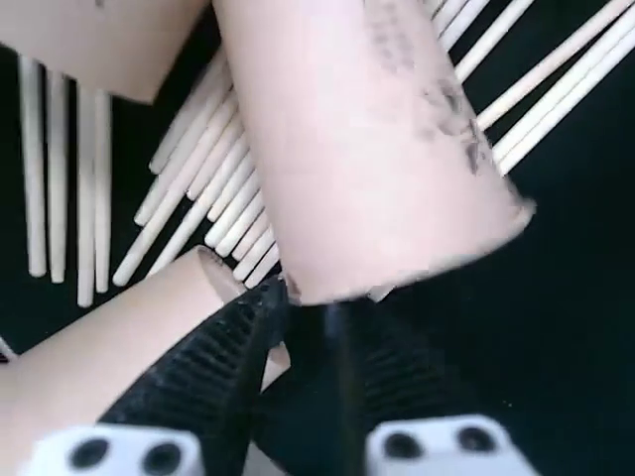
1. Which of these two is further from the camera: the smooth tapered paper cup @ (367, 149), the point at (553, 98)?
the point at (553, 98)
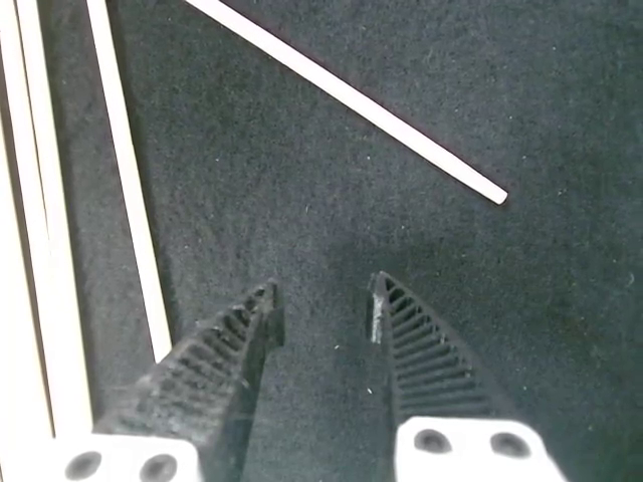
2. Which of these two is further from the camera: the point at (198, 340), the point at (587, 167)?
the point at (587, 167)
